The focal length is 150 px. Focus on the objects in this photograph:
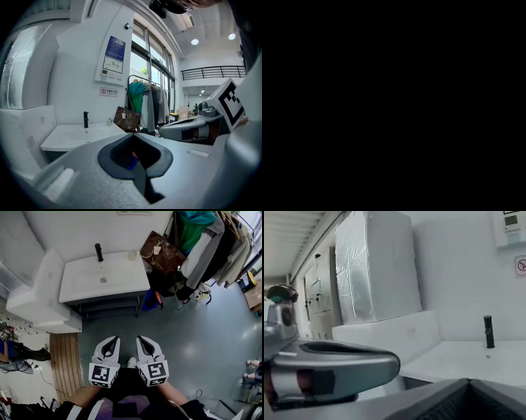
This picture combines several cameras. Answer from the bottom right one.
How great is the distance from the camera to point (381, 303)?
830 mm

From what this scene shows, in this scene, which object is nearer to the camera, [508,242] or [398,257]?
[508,242]

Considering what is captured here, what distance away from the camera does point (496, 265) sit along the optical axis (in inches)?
26.21

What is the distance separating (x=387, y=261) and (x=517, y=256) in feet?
2.335

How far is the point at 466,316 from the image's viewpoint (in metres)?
0.848

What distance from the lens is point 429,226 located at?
3.170ft

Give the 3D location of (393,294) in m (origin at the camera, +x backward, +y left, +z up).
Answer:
(-0.889, 0.008, 0.117)

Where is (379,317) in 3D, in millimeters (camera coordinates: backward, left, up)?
(-822, 76, -10)

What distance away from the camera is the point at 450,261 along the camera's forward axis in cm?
88.0

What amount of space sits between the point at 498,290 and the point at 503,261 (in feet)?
0.533

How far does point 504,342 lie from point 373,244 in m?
0.883

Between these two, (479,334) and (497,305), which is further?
(479,334)

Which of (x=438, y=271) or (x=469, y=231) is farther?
(x=438, y=271)

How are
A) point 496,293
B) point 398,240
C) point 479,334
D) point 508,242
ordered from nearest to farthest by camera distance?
point 508,242
point 496,293
point 479,334
point 398,240

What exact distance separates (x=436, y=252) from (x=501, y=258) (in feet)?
1.431

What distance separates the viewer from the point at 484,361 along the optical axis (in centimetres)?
56.1

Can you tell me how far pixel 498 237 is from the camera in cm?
59.9

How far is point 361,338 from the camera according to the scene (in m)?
0.789

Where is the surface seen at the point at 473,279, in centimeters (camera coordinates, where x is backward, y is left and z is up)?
(-78.0, -43.6, 21.4)

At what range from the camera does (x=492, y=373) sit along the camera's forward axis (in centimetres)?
45.5

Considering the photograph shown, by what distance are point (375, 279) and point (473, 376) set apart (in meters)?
0.644

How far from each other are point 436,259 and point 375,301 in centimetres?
48.2

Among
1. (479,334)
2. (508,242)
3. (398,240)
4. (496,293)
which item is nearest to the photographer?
(508,242)
